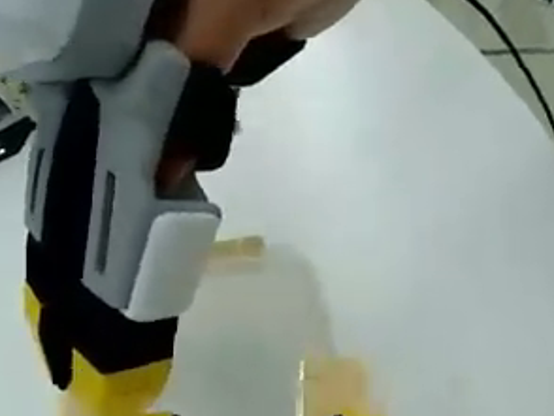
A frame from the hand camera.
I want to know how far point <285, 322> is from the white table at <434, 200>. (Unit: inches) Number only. 5.3
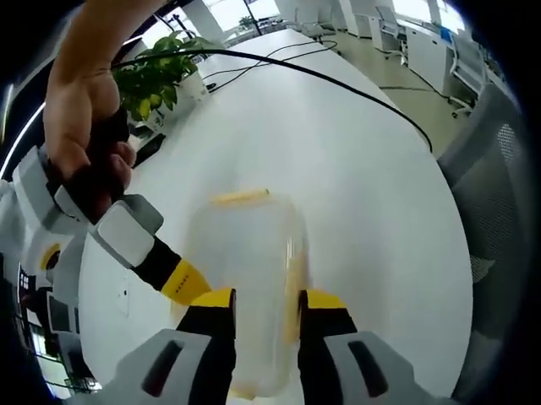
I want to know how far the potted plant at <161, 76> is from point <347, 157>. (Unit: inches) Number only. 21.1
